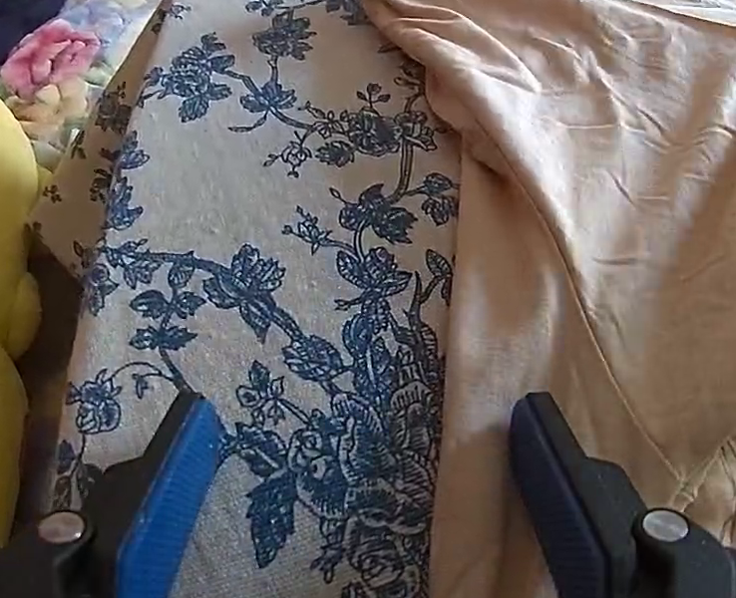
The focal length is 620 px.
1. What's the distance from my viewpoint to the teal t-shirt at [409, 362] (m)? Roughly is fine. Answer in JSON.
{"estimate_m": null}
